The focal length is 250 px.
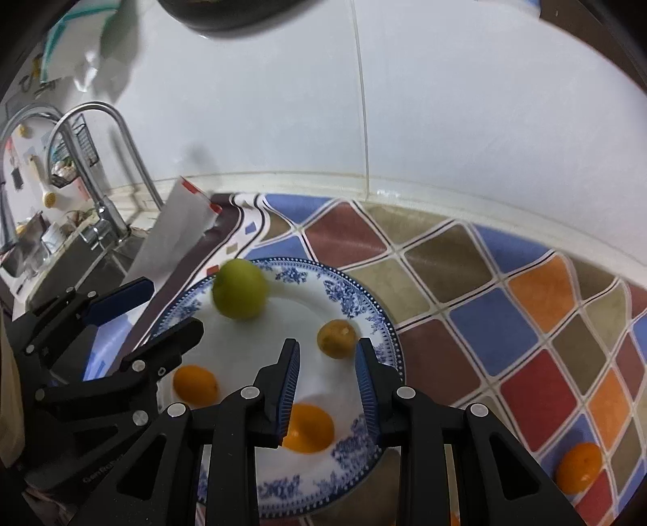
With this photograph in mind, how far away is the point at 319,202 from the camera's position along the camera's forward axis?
23.9 cm

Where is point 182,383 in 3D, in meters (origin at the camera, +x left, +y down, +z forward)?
(0.102, 0.074, 0.144)

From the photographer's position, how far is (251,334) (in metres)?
0.195

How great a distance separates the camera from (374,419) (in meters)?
0.069

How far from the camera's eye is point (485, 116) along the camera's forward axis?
0.136 meters

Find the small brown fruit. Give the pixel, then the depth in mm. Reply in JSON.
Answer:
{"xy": [337, 333], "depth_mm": 166}

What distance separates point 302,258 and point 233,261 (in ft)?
0.231

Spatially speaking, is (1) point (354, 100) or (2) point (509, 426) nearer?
(2) point (509, 426)

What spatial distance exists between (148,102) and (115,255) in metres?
0.300

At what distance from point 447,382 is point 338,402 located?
0.256 feet

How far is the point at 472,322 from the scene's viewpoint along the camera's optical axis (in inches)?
7.00

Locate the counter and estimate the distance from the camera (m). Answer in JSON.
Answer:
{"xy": [485, 283], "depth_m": 0.198}

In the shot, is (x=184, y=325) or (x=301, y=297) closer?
(x=184, y=325)

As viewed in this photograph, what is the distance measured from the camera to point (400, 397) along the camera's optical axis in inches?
2.79

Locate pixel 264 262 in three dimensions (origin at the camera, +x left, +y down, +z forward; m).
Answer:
(0.060, -0.016, 0.235)

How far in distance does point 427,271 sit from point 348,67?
7.65 inches

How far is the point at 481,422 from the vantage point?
0.054 meters

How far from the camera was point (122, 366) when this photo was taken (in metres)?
0.078

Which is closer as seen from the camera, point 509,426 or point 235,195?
point 509,426
